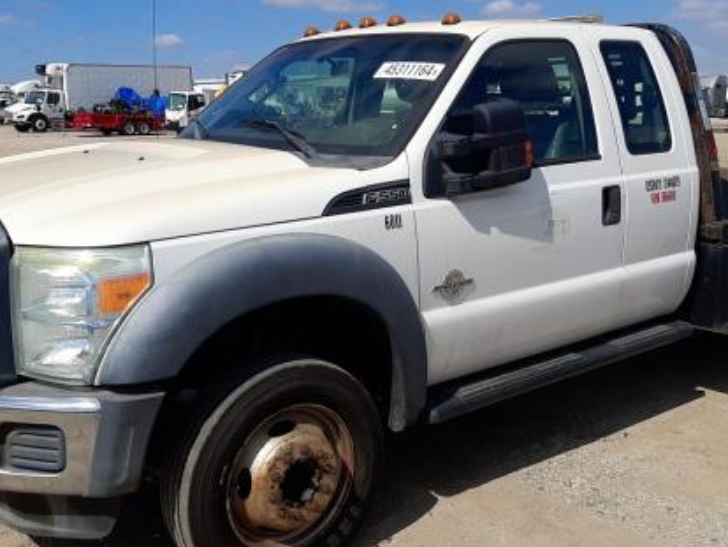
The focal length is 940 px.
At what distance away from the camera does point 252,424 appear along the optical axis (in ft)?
10.7

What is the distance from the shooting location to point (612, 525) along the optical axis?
12.7 feet

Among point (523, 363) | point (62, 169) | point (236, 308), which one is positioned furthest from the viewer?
point (523, 363)

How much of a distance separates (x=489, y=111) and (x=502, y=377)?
1195mm

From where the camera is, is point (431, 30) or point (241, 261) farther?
point (431, 30)

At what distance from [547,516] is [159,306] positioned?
1.95 m

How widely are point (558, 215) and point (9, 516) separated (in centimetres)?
248

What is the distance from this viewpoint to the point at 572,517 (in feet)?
12.9

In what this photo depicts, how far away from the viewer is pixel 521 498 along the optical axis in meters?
4.11

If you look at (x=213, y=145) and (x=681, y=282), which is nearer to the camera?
(x=213, y=145)

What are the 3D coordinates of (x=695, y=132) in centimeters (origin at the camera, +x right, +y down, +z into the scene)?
(173, -74, 488)

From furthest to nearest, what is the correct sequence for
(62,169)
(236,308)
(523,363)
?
1. (523,363)
2. (62,169)
3. (236,308)

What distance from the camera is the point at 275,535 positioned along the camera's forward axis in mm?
3442

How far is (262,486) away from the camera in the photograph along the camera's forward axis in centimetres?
333

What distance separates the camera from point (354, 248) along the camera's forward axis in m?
3.41

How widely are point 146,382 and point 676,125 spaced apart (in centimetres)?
312

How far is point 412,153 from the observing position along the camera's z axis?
143 inches

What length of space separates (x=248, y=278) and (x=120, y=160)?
98cm

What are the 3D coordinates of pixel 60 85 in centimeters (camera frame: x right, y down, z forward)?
(-1437, -893, 4510)

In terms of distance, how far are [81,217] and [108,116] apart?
38792mm

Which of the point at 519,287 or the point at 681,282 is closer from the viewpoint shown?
the point at 519,287

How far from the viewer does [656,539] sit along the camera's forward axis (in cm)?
376

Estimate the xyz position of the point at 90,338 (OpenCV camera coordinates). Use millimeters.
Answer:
(-844, 201, 2938)
